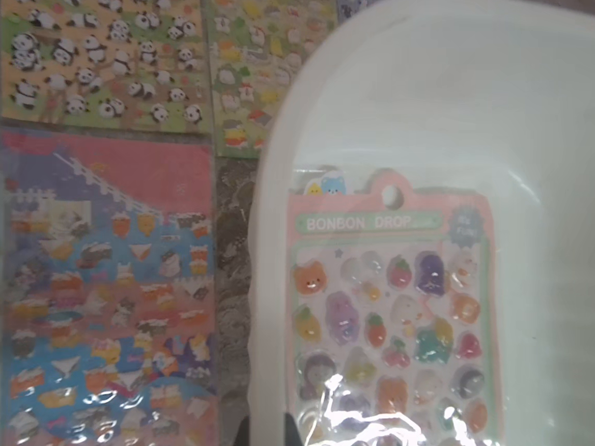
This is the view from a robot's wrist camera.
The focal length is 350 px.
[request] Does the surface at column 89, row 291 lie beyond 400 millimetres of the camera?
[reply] No
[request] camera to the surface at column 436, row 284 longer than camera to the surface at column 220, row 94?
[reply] No
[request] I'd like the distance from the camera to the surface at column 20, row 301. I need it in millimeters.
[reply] 141 millimetres
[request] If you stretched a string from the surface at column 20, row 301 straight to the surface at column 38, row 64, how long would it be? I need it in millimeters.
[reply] 103 millimetres
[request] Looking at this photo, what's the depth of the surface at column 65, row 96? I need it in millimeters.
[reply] 161 millimetres
